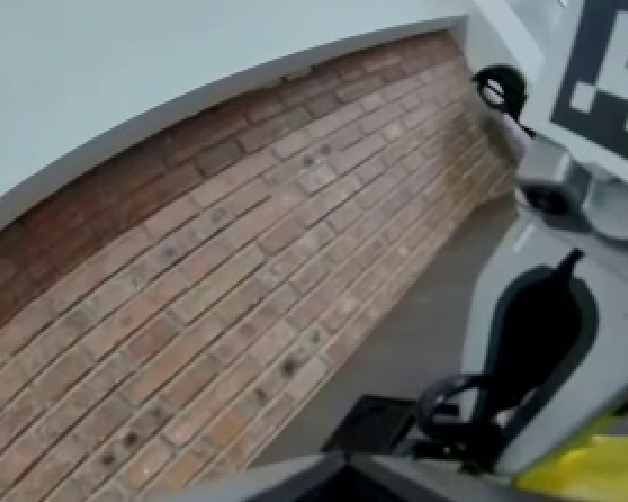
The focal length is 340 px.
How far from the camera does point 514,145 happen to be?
1.494 m

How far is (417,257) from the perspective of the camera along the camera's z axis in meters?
1.033

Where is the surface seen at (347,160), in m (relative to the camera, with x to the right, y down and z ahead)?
(0.099, -0.269, 1.001)

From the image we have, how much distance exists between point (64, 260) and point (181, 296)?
25.7cm

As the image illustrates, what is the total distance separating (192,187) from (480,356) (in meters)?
0.745

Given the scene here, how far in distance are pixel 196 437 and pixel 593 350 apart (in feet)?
2.429

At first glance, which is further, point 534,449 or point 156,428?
point 156,428

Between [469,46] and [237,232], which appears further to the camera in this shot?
[469,46]

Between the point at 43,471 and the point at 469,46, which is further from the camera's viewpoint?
the point at 469,46

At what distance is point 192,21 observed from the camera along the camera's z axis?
0.720m

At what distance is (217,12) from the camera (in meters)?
0.756

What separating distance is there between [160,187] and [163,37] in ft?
1.127

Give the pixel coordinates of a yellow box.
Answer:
(624, 467)

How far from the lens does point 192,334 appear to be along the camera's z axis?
692mm

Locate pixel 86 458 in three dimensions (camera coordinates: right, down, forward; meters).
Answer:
(-0.463, 0.402, 0.536)

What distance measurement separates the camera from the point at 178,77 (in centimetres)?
67.2

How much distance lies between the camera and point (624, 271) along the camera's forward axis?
9.4 cm

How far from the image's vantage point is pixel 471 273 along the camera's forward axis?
78.3 cm
